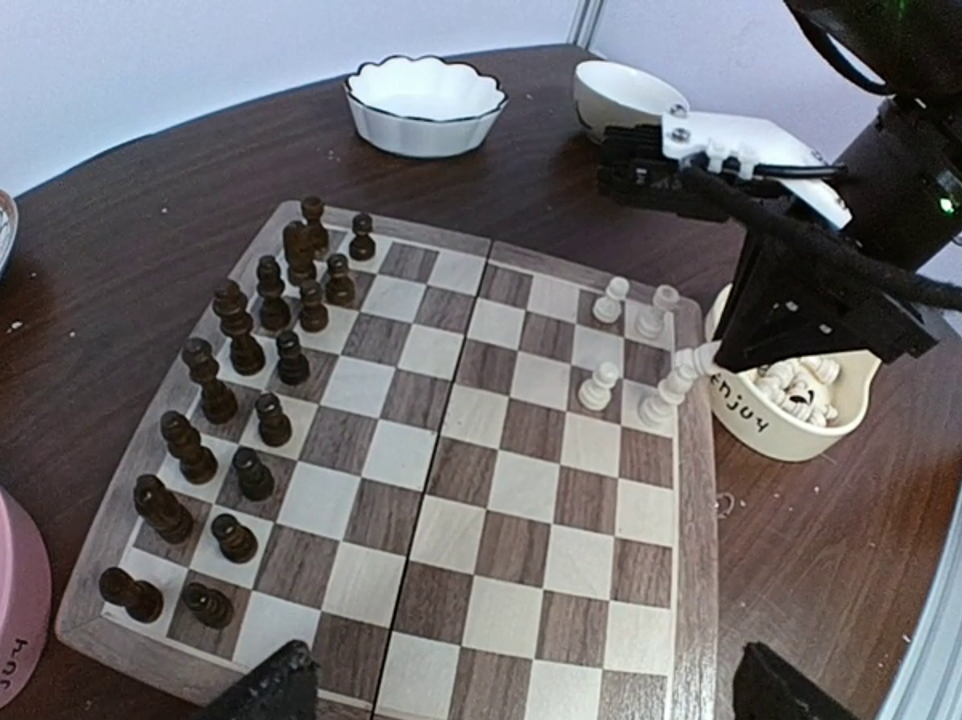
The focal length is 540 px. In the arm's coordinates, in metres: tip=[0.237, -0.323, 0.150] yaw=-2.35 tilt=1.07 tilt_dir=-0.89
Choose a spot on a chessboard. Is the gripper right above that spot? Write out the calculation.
Chessboard: pixel (487, 551)
Going straight down, the gripper lands at: (465, 711)
Gap right in the picture: about 0.006 m
Gap up in the picture: about 0.068 m
Picture right, in the arm's axes = (cos(yaw), sin(yaw)) = (cos(-2.35), sin(-2.35)) = (-0.703, -0.711)
Picture up, in the arm's axes = (-sin(yaw), cos(yaw)) = (0.711, -0.703)
Move = gap right * picture right + gap up * picture up = 0.006 * (-0.703, -0.711) + 0.068 * (0.711, -0.703) = (0.044, -0.052) m
Goal = tip + move = (0.237, -0.323) + (0.044, -0.052) = (0.281, -0.375) m
Length of the move = sqrt(0.044^2 + (-0.052)^2) = 0.068 m
Lined up (within 0.02 m)? 0.068 >= 0.02, so no
